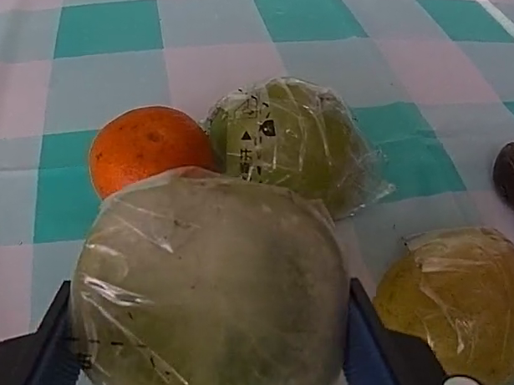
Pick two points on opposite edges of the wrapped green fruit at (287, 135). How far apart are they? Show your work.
Real span: about 6.6 cm
Edge pixels: (215, 106), (380, 173)
Span in pixels = sqrt((380 - 215)^2 + (173 - 106)^2) = 178 px
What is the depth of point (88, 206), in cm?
18.6
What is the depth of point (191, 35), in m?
0.269
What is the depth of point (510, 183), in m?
0.185
